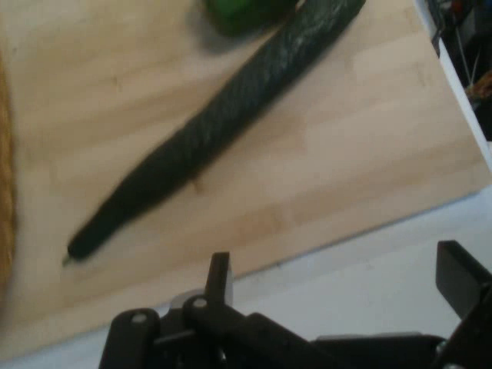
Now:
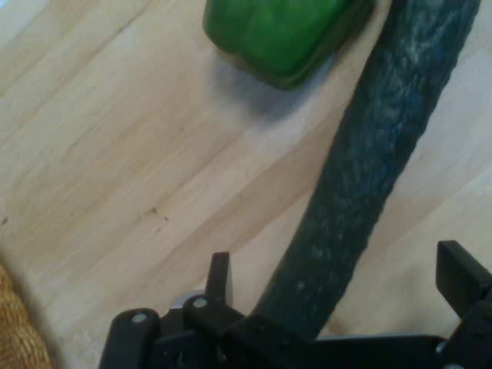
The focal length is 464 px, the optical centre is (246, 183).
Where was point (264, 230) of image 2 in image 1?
[179, 114]
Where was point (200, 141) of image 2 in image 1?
[162, 49]
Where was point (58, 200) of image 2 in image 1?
[56, 51]
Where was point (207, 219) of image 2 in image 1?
[147, 96]
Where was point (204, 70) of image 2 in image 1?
[182, 9]
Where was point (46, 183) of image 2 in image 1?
[53, 38]
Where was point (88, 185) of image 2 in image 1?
[79, 49]
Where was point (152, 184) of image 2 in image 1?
[121, 63]
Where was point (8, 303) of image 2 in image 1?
out of view
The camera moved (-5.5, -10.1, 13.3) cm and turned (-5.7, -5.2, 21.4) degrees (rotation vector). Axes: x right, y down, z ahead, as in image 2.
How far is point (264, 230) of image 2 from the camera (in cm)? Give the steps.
Same point in image 1: (179, 114)
Lens distortion: small
With the camera's turn undone = (179, 114) rotated by (5.7, 5.2, -21.4) degrees = (191, 90)
Shift in y = 90 - 230 = -140 px
Pixels from centre = 90 - 183 = -93 px
Depth = (focal length * move down - pixels from centre * move ahead) / shift = (464 * (-10.1) - (-93) * 13.3) / (-140) = (-4686.4 - (-1236.9)) / (-140) = -3449.5 / (-140) = 24.6 cm
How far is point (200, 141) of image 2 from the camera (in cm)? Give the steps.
Same point in image 1: (162, 49)
Lens distortion: small
With the camera's turn undone = (162, 49) rotated by (5.7, 5.2, -21.4) degrees = (150, 34)
Shift in y = 34 - 141 = -107 px
Pixels from centre = 34 - 183 = -149 px
Depth = (focal length * move down - pixels from centre * move ahead) / shift = (464 * (-10.1) - (-149) * 13.3) / (-107) = (-4686.4 - (-1981.7)) / (-107) = -2704.7 / (-107) = 25.3 cm
